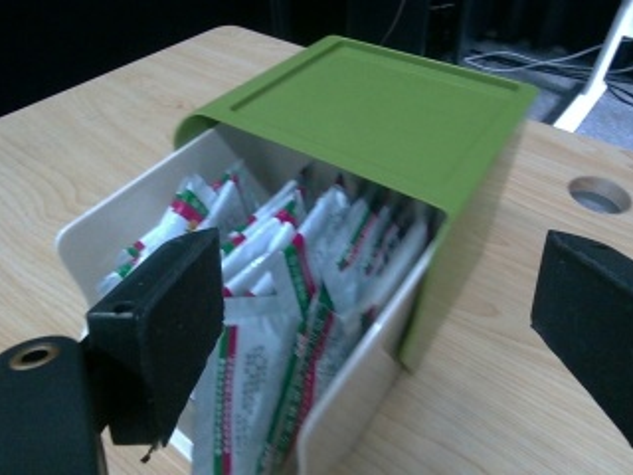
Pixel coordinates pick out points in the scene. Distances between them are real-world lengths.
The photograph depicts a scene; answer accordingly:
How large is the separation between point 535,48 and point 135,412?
237.1cm

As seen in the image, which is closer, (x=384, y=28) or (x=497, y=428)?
(x=497, y=428)

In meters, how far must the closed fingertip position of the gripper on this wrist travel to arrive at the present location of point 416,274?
0.05

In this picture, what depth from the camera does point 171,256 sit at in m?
0.08

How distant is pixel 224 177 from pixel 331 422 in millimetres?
131

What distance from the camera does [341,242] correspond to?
0.20m

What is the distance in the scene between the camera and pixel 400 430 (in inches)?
9.08

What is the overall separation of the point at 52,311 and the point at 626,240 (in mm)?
419

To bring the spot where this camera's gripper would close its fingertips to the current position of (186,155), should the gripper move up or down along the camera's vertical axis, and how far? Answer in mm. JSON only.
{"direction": "up", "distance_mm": 48}

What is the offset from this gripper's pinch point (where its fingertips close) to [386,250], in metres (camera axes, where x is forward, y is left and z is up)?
(0.101, -0.021, 0.000)

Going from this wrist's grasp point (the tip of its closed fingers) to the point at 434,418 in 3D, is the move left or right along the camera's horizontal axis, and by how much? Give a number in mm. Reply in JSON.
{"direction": "right", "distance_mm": 51}

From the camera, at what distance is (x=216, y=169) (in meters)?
0.24

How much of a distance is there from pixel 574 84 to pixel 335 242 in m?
2.01

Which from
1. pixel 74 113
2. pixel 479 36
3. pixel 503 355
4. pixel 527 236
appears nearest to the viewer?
pixel 503 355

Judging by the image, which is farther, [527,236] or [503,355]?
[527,236]

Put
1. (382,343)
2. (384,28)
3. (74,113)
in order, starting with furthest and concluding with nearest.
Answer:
1. (384,28)
2. (74,113)
3. (382,343)

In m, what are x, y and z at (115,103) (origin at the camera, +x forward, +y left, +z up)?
(0.491, 0.225, 0.150)

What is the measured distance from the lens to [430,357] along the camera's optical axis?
0.26m

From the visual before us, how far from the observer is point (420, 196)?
167 millimetres

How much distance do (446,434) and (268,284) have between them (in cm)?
14.2

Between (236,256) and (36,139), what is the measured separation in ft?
1.26

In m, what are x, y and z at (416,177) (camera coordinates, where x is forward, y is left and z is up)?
(0.179, -0.042, 0.025)

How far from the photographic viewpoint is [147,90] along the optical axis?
0.51 m

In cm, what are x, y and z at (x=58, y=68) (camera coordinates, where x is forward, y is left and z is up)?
(100.1, 58.8, 38.6)

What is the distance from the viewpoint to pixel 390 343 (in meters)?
0.18

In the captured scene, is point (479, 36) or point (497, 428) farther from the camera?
point (479, 36)

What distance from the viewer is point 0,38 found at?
89.4cm
